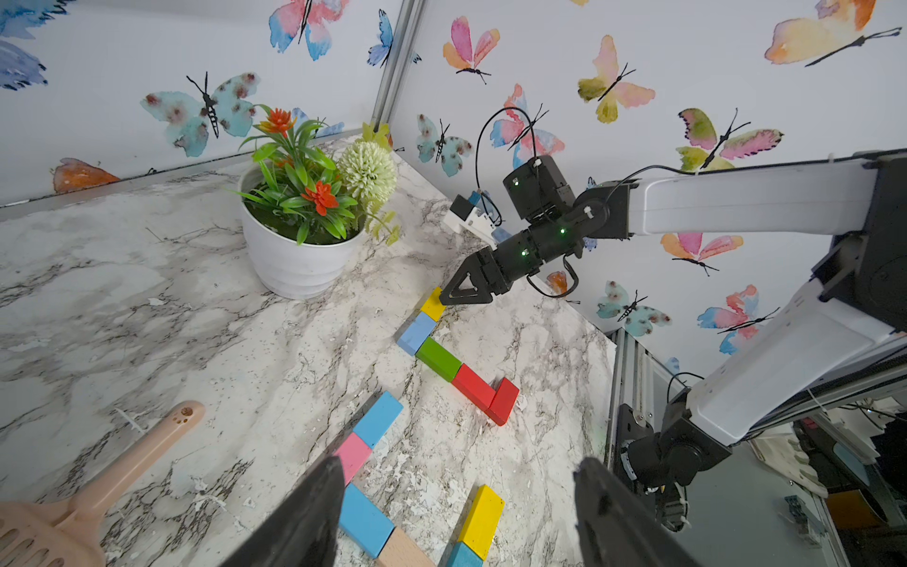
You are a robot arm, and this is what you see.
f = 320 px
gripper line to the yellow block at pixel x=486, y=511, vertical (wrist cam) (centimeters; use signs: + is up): -27.6
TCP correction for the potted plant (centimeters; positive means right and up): [-13.7, 2.3]
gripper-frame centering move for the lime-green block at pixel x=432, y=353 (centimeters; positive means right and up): [-3.4, -18.3]
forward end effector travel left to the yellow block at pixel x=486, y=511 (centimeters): 14.8
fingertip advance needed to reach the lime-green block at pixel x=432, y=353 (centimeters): 29.0
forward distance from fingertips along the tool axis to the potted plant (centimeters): 24.3
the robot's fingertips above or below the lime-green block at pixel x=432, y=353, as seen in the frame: below
